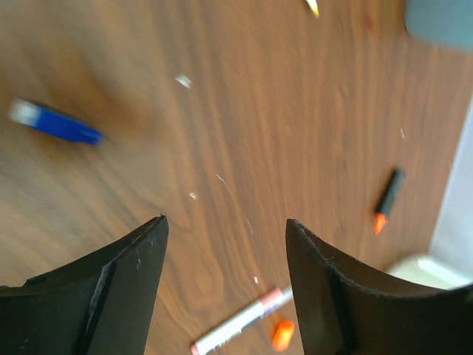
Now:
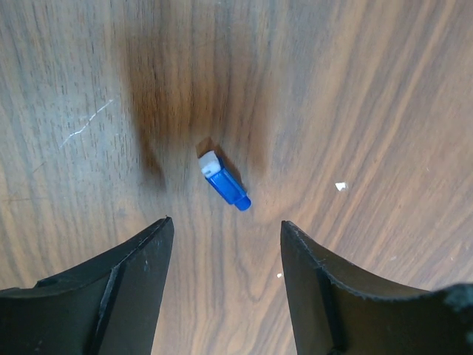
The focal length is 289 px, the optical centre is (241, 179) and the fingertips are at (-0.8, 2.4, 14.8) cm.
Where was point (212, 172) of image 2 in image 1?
[26, 117]
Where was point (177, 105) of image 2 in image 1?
out of view
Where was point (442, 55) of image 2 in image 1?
out of view
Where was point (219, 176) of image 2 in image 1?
[39, 119]
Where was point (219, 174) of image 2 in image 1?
[38, 117]
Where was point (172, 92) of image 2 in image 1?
out of view
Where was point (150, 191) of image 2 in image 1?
out of view
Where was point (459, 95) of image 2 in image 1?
out of view
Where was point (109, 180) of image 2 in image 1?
out of view
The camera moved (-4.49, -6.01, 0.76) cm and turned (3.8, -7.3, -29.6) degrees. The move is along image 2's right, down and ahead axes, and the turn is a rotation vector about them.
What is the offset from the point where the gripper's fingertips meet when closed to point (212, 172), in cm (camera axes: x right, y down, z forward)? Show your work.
Same point in image 1: (26, 117)
Lens distortion: small
Without the rotation = (26, 117) rotated by (-3.8, 7.3, 29.6) degrees = (128, 60)
Shift in y = 60 - 172 = -112 px
Pixels from centre = 60 - 179 = -119 px
Depth = (focal length · move down - pixels from centre · move ahead) / shift = (289 · (-6.01) - (-119) · 0.76) / (-112) = (-1736.89 - (-90.44)) / (-112) = -1646.45 / (-112) = 14.7 cm
Right of the camera = (x - centre x) · depth / focal length = (212 - 241) · 14.7 / 289 = -1.5 cm
Down from the camera = (y - centre y) · depth / focal length = (172 - 179) · 14.7 / 289 = -0.4 cm
From the fingertips = (right, down, depth) - fingertips = (-1.5, -0.4, 14.7) - (-0.8, 2.4, 14.8) = (-0.7, -2.8, -0.1) cm
Between the fingers? no
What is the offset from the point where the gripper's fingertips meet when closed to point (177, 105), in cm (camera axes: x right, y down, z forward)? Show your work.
Same point in image 1: out of view, so can't triangulate
Depth by eye ≈ 13.8 cm
Right of the camera = (x - centre x) · depth / focal length = (177 - 241) · 13.8 / 289 = -3.1 cm
Down from the camera = (y - centre y) · depth / focal length = (105 - 179) · 13.8 / 289 = -3.5 cm
From the fingertips = (right, down, depth) - fingertips = (-3.1, -3.5, 13.8) - (-0.8, 2.4, 14.8) = (-2.3, -5.9, -1.0) cm
Between the fingers? no
